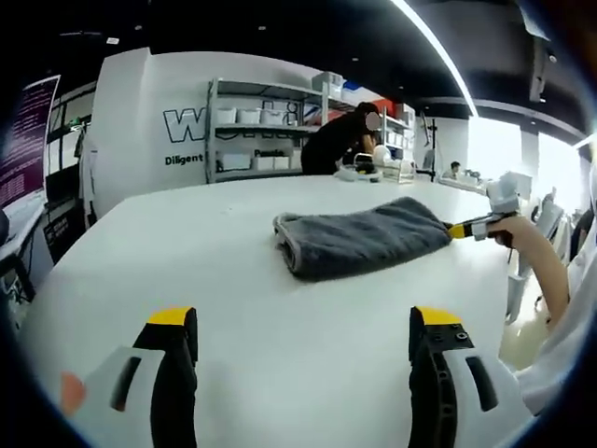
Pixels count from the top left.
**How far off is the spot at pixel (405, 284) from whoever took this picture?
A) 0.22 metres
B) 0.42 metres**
A) 0.22 metres

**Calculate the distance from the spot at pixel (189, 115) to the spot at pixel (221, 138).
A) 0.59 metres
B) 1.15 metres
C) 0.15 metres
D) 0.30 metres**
A) 0.59 metres

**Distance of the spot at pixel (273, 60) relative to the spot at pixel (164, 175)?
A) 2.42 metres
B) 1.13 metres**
A) 2.42 metres

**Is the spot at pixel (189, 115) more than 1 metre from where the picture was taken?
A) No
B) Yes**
B) Yes

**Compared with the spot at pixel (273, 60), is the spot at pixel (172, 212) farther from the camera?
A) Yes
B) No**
B) No

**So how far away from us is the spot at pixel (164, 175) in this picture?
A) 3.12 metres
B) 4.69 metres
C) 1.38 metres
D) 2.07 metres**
D) 2.07 metres

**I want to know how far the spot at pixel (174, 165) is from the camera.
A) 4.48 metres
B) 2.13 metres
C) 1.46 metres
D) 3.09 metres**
B) 2.13 metres

